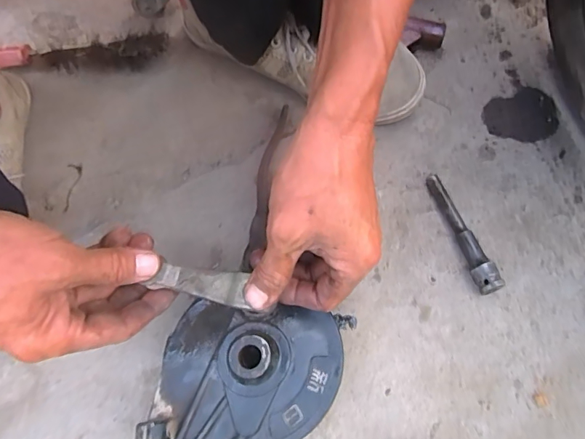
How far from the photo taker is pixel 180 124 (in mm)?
468

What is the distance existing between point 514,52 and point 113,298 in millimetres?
482

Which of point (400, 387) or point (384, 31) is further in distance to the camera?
point (400, 387)

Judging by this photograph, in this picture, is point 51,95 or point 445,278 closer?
point 445,278

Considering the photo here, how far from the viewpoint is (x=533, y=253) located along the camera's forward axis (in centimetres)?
37.8

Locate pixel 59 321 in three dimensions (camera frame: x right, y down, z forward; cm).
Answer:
(-13.3, 5.9, 26.9)

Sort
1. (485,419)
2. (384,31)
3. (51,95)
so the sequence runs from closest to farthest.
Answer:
(384,31) < (485,419) < (51,95)

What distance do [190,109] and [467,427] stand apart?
15.71 inches

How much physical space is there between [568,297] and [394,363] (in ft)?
0.56

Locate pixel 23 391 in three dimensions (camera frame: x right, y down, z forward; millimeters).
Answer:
(-211, 137, 370)

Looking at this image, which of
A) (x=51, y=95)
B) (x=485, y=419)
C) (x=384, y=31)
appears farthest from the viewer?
(x=51, y=95)

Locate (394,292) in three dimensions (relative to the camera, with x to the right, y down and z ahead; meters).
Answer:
(0.090, 0.065, 0.375)

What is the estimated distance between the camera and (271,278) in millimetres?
283

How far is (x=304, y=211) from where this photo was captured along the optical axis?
0.852ft

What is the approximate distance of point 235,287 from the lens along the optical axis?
1.011 feet

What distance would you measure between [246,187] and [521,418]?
12.33 inches

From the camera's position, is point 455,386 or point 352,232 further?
point 455,386

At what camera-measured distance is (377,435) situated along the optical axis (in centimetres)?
33.2

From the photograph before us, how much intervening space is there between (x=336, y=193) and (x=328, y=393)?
0.487 feet

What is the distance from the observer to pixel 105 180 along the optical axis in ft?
1.48

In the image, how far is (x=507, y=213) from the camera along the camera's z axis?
0.40 metres

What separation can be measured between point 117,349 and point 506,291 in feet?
1.10

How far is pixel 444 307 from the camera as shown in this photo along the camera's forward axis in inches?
14.36
